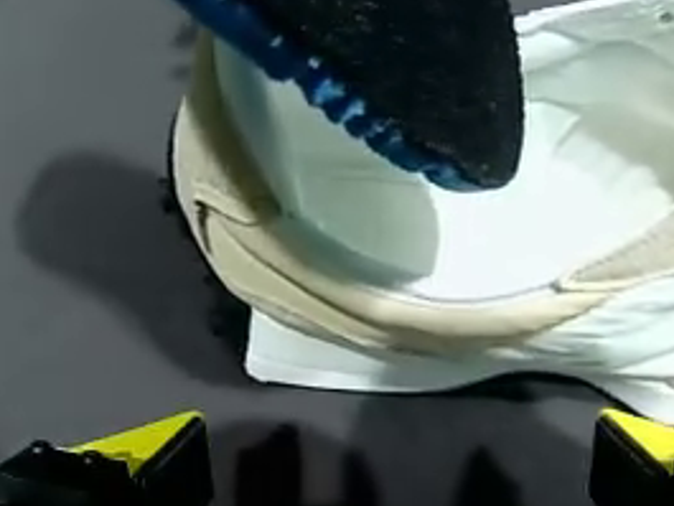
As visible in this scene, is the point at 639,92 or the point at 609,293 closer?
the point at 609,293

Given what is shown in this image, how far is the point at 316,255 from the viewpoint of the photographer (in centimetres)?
11.2

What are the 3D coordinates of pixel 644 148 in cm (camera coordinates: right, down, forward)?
(10.8, -3.6, 16.5)

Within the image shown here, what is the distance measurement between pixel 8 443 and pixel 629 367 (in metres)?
0.23

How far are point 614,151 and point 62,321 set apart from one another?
220 mm

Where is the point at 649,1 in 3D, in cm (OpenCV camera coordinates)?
(7.5, -6.2, 10.6)

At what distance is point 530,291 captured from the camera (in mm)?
106

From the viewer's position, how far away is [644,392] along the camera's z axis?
157 mm

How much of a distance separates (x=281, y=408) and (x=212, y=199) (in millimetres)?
100

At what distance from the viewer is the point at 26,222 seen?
0.22m

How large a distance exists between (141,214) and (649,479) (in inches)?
7.98

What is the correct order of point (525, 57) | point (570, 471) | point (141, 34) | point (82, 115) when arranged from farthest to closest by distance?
point (141, 34)
point (82, 115)
point (570, 471)
point (525, 57)

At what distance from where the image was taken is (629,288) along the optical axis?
10.3 centimetres

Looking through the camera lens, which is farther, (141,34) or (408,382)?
(141,34)

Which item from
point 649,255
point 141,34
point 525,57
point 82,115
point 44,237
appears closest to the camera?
point 649,255

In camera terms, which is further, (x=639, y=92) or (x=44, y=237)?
(x=44, y=237)

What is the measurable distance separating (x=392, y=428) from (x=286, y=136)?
11.7 cm

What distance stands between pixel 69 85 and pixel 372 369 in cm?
21.1

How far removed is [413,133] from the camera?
0.191 ft

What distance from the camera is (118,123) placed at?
0.776 feet

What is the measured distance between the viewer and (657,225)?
0.298ft

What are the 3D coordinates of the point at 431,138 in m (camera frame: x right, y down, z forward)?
(0.011, -0.014, 0.062)

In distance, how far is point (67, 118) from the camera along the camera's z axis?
0.787 feet
